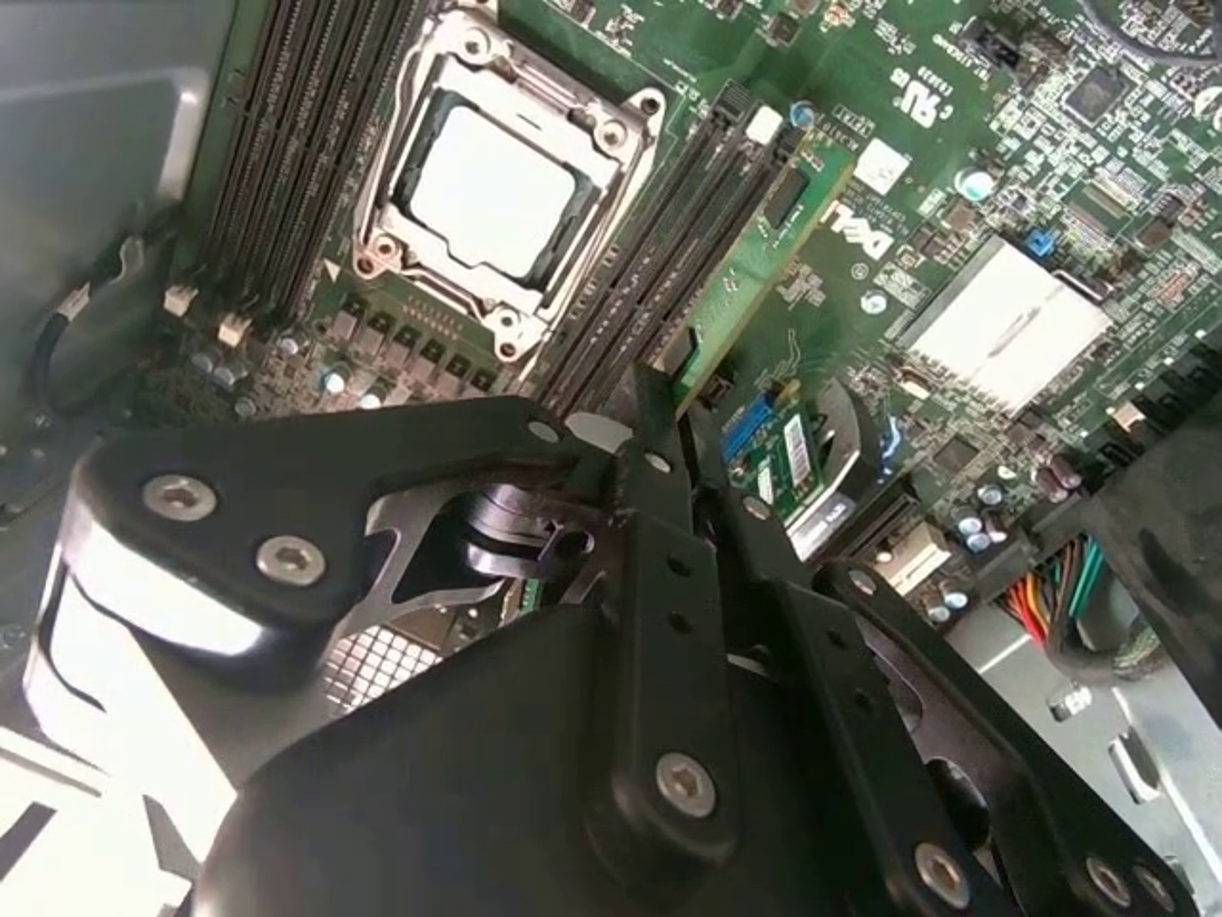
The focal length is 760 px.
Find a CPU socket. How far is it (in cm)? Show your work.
Pixel: (510, 170)
Endpoints: (447, 303), (551, 65)
Size in the image = sqrt((551 - 447)^2 + (303 - 65)^2) = 260 px
Physical size: about 8.2 cm
Depth = focal length * physical size / size in the image = 760 * 8.2 / 260 = 24.0 cm
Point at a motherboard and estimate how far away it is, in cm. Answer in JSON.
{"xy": [905, 237], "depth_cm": 23.2}
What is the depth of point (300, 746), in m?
0.06
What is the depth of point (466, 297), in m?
0.26
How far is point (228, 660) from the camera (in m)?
0.07
